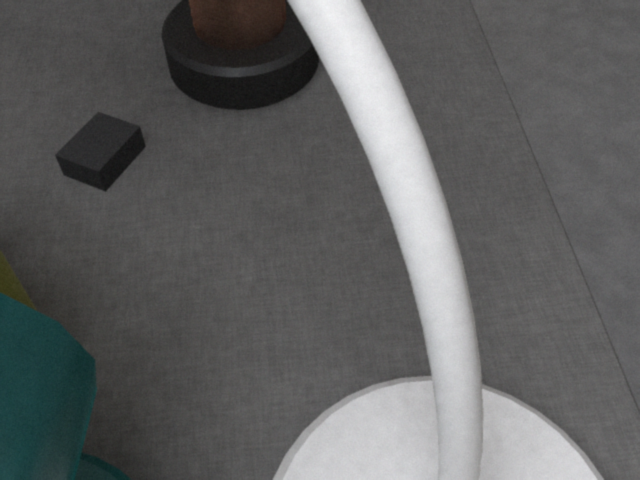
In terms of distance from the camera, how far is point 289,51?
18.07 inches

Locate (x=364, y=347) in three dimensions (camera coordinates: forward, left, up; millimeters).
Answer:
(364, -23, -55)

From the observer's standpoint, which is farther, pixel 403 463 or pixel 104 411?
pixel 104 411

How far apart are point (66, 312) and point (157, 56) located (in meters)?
0.218

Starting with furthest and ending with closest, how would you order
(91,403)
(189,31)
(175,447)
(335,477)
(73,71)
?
1. (73,71)
2. (189,31)
3. (175,447)
4. (335,477)
5. (91,403)

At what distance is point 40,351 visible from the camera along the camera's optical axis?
189 millimetres

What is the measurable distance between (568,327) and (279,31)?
0.261 m

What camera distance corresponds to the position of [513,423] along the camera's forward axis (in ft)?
1.047

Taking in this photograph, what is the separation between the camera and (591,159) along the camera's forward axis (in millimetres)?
1496

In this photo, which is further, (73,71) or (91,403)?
(73,71)

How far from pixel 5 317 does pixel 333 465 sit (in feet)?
0.559

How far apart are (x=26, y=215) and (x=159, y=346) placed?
5.04 inches

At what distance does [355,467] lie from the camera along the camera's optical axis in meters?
0.308

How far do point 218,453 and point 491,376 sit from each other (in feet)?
0.454

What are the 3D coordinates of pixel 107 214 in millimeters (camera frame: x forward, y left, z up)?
(422, 126, 15)

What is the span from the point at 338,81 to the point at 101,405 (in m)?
0.248

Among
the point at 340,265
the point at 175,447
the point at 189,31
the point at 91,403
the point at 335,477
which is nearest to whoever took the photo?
the point at 91,403

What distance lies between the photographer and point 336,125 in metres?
0.467

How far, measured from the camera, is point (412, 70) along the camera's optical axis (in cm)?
50.0

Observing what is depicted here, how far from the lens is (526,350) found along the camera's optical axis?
14.26 inches

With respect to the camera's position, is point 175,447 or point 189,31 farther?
point 189,31

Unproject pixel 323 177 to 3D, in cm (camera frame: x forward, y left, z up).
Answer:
(43.8, -0.2, 3.9)

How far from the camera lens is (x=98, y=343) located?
368mm
